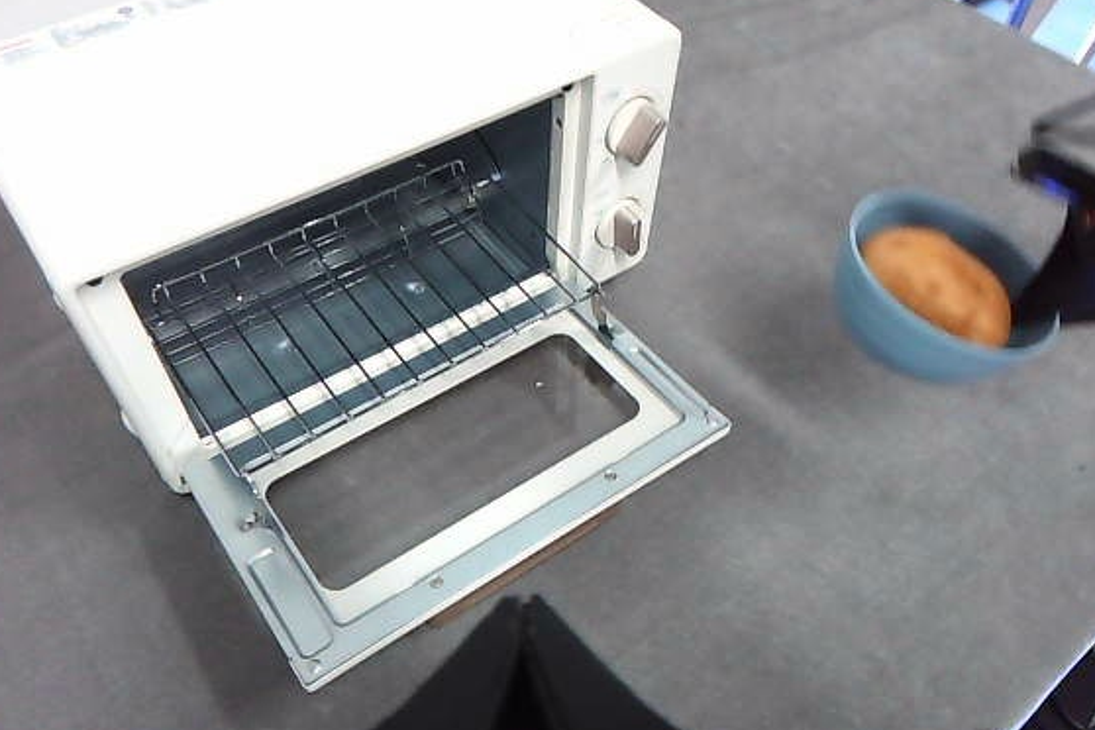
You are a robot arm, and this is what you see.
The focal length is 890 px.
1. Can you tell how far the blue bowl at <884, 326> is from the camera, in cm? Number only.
50.2
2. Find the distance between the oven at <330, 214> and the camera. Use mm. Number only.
624
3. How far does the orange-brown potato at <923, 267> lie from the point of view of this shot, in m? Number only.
0.513
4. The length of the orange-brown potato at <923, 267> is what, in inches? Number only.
3.7
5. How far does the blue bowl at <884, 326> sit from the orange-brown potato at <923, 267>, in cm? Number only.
4.6
